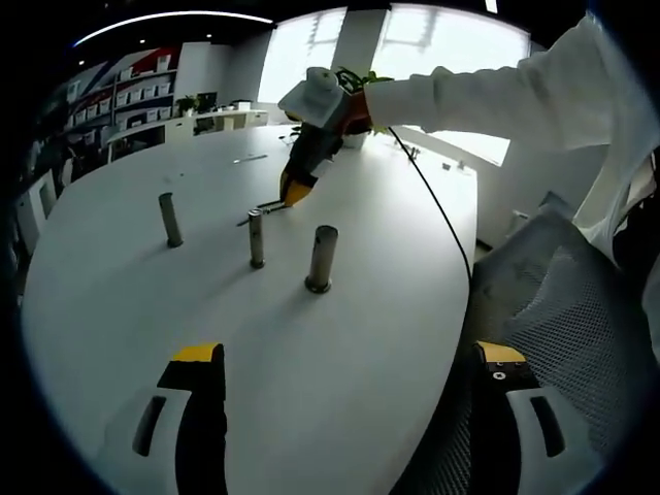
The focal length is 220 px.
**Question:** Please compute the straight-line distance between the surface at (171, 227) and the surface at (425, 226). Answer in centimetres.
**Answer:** About 40.6 centimeters, straight-line.

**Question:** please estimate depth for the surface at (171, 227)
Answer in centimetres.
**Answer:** It's 19.7 centimeters away.

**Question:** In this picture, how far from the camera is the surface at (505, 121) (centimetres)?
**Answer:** That's 18.3 centimeters.

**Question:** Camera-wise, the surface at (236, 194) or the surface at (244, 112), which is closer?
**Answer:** The surface at (236, 194) is the nearer one.

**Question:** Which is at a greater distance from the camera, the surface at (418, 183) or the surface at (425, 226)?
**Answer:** Farther: the surface at (418, 183)

